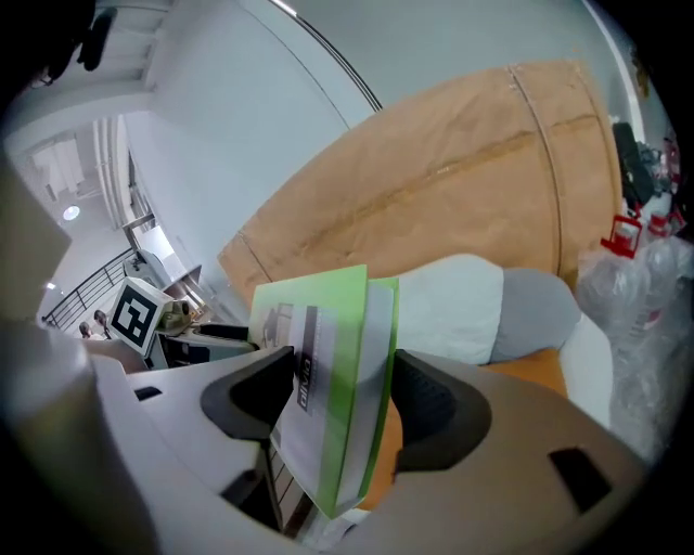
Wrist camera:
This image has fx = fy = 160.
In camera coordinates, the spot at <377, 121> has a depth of 350 millimetres.
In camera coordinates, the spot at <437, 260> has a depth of 460 millimetres.
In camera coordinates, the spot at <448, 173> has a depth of 362 millimetres.
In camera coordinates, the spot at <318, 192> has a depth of 519 millimetres.
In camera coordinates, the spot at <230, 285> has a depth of 1044 millimetres.
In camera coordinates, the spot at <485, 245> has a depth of 414 millimetres.
